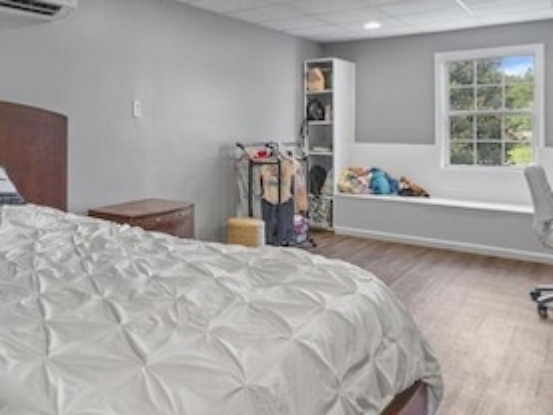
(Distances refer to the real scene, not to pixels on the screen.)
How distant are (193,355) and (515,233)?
536cm

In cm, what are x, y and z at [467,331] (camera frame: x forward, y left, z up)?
(401, -114, -75)

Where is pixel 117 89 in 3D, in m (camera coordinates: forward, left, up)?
(3.92, 1.22, 0.91)

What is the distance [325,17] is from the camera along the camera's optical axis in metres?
5.47

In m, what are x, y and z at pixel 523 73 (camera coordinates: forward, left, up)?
(6.49, -2.54, 1.50)

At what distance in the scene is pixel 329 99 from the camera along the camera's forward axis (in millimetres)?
6860

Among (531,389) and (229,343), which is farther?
(531,389)

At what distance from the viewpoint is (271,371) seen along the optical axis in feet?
4.50

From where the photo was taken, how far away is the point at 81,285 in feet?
5.75

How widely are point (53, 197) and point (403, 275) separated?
126 inches

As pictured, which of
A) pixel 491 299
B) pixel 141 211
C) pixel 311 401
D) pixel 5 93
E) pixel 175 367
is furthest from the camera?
pixel 491 299

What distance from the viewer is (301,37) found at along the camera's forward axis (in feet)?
21.9

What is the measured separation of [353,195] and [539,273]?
1946 millimetres

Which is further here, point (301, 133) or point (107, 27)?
point (301, 133)

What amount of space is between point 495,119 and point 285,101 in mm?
2258

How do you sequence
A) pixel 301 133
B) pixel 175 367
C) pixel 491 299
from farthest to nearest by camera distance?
1. pixel 301 133
2. pixel 491 299
3. pixel 175 367

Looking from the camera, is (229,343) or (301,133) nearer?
(229,343)

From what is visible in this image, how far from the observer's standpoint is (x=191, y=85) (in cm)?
480

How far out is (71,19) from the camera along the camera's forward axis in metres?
3.42

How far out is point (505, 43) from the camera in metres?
6.40

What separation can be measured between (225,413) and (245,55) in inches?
191

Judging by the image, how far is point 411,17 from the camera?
5621 mm

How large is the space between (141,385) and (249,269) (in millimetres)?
974
